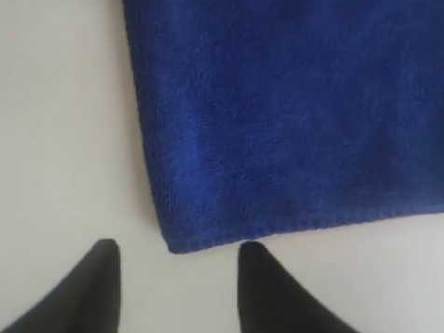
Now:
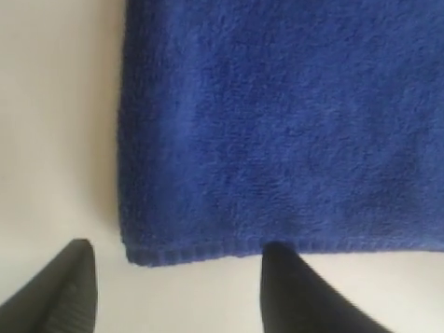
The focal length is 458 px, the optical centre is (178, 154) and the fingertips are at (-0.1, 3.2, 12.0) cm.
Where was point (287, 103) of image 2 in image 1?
[266, 119]
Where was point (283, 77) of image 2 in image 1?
[257, 102]
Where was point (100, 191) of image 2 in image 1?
[143, 200]
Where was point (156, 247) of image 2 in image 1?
[183, 239]
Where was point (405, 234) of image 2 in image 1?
[395, 203]
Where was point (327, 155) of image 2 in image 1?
[310, 151]
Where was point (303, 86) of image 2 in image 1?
[275, 105]
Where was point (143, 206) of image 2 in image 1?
[169, 213]
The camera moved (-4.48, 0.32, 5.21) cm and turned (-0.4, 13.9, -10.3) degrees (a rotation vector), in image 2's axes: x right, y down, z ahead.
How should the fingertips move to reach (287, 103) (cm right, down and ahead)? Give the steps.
Match in image 1: (266, 119)
Lens distortion: small
Without the rotation = (266, 119) rotated by (0.4, -13.9, 10.3) degrees = (159, 123)
Disparity in x = 159 − 287 = -128 px
Pixels from centre = 159 − 178 = -19 px
Depth = (focal length × move right − pixels from centre × move ahead) / disparity = (458 × (-4.48) − (-19) × 5.21) / (-128) = (-2051.84 − (-98.99)) / (-128) = -1952.85 / (-128) = 15.3 cm
Right of the camera = (x − centre x) × depth / focal length = (287 − 178) × 15.3 / 458 = 3.6 cm
Down from the camera = (y − centre y) × depth / focal length = (103 − 154) × 15.3 / 458 = -1.7 cm
Offset = (right, down, depth) − fingertips = (3.6, -1.7, 15.3) − (-0.1, 3.2, 12.0) = (3.7, -4.9, 3.3) cm
Is that point where the fingertips would close? no
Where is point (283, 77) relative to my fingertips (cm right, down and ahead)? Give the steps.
Match in image 1: (257, 102)
Lens distortion: small
Without the rotation = (257, 102) rotated by (0.4, -13.9, 10.3) degrees = (154, 104)
Disparity in x = 154 − 283 = -129 px
Pixels from centre = 154 − 178 = -24 px
Depth = (focal length × move right − pixels from centre × move ahead) / disparity = (458 × (-4.48) − (-24) × 5.21) / (-129) = (-2051.84 − (-125.04)) / (-129) = -1926.8 / (-129) = 14.9 cm
Right of the camera = (x − centre x) × depth / focal length = (283 − 178) × 14.9 / 458 = 3.4 cm
Down from the camera = (y − centre y) × depth / focal length = (77 − 154) × 14.9 / 458 = -2.5 cm
Offset = (right, down, depth) − fingertips = (3.4, -2.5, 14.9) − (-0.1, 3.2, 12.0) = (3.5, -5.7, 2.9) cm
Is that point where the fingertips would close? no
